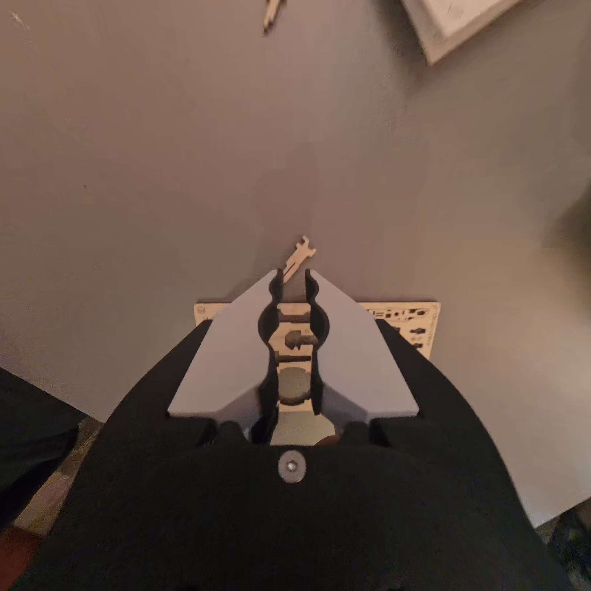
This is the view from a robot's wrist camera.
Query: Find the distance between the point at (x=224, y=237) and the camera. Measure in centimeters. Roughly is fine.
Result: About 15 cm
Query: How far back from the lens is the point at (x=372, y=248) in centimeters? Roughly is fine.
Result: About 16 cm
Query: Does the point at (x=427, y=265) appear deeper in the image than the point at (x=264, y=26)?
Result: Yes
Query: Given the point at (x=155, y=59) and the point at (x=585, y=181), return the one closer to the camera.
Result: The point at (x=155, y=59)
Query: distance from camera to the point at (x=298, y=275) in centimeters? Roughly is fine.
Result: About 16 cm
